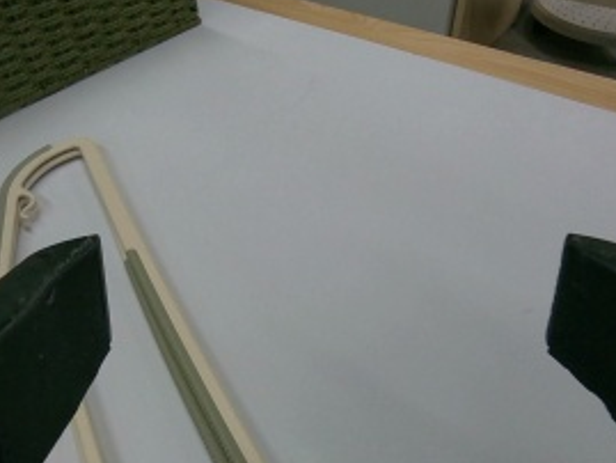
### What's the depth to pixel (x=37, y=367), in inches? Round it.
Pixel (x=37, y=367) sits about 3 in away.

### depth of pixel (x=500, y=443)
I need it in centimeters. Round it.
21 cm from the camera.

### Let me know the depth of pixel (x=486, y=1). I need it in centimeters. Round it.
Depth: 154 cm.

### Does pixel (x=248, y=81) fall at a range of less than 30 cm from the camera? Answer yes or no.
No

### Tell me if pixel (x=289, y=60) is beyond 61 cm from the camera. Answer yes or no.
No

